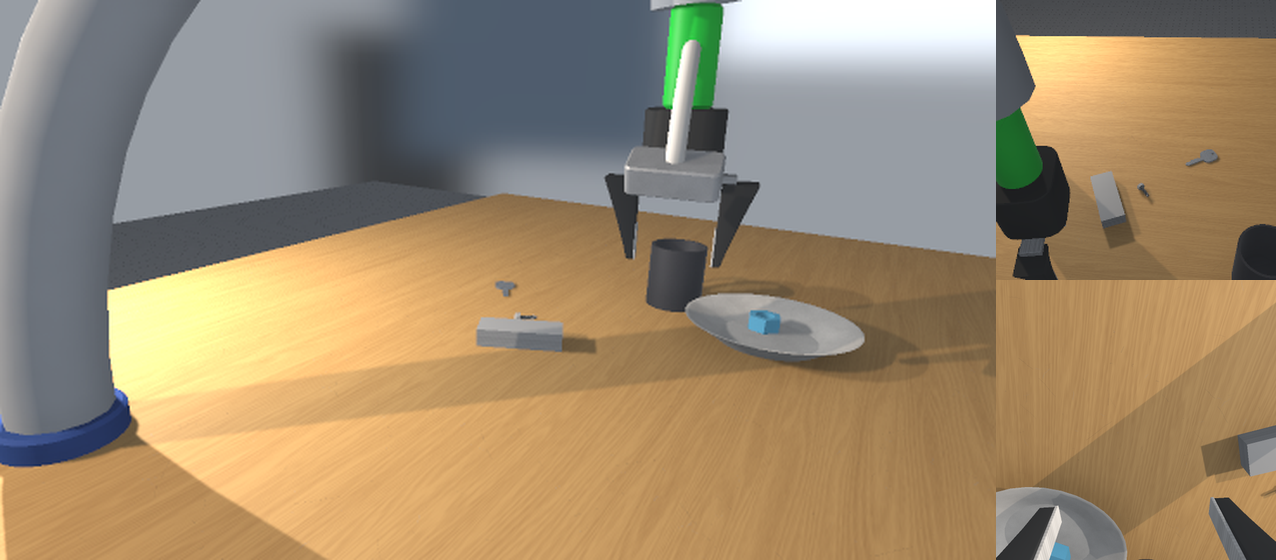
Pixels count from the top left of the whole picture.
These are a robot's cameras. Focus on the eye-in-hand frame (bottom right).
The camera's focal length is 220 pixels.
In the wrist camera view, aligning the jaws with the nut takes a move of 3.2 in left and 6.5 in down.
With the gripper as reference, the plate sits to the left.
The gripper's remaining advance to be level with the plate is 4.6 in.
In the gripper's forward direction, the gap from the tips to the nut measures 4.2 in.
